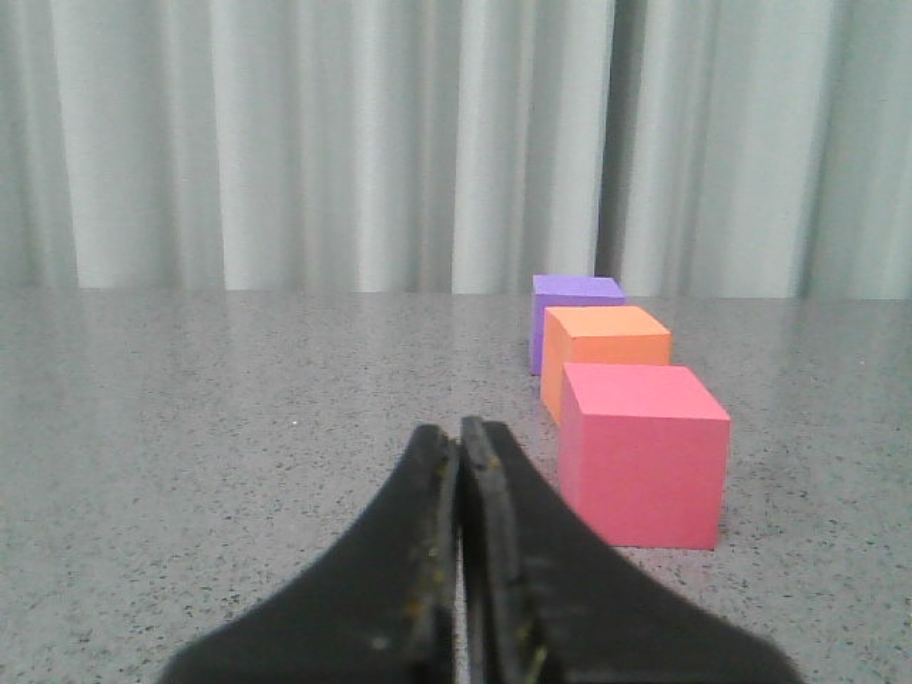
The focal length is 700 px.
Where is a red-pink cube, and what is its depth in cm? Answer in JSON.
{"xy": [644, 431], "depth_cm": 28.4}
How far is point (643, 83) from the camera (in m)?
0.68
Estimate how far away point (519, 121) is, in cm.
69.7
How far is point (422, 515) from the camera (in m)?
0.08
